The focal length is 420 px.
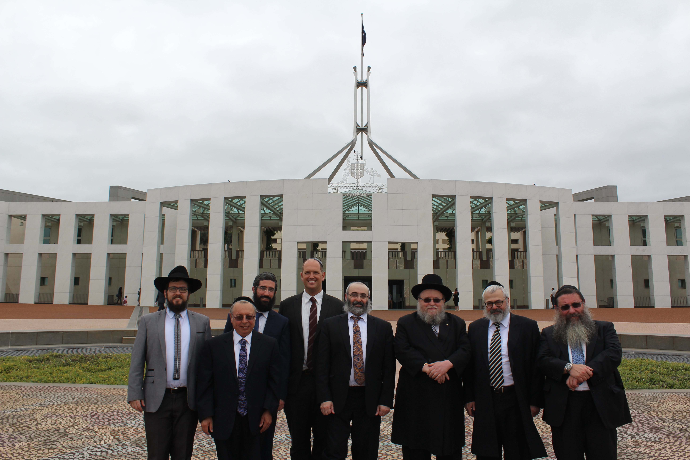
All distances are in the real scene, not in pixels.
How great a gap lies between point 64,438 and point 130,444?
0.85 meters

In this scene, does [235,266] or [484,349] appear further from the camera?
[235,266]

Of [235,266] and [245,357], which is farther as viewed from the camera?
[235,266]

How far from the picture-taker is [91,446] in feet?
15.9

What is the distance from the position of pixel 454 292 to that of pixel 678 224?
26.4 meters

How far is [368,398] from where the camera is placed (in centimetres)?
388

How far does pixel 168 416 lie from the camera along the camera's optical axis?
3.74 m

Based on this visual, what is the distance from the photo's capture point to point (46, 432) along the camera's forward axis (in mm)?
5285

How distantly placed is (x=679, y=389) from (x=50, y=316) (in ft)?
82.8

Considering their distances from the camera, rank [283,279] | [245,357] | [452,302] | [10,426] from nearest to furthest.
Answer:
[245,357]
[10,426]
[283,279]
[452,302]

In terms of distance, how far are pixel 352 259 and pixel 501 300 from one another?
1266 inches

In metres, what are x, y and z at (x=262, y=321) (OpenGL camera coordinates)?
(-0.83, -0.92, -4.26)

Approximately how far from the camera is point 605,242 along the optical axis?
39.8m

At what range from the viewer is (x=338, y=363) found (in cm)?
401

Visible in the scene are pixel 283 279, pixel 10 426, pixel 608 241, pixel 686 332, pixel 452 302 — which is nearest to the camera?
pixel 10 426

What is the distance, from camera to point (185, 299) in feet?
13.3

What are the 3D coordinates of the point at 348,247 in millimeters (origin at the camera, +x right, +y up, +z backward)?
(336, -1560, -37562)

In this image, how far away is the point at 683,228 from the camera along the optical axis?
33656mm

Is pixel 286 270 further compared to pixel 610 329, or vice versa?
pixel 286 270

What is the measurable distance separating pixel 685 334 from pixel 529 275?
647 inches

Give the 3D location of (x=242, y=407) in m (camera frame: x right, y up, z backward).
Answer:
(-0.90, -1.56, -3.75)

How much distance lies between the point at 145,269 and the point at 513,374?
1267 inches

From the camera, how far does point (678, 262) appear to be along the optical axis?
38.9 metres
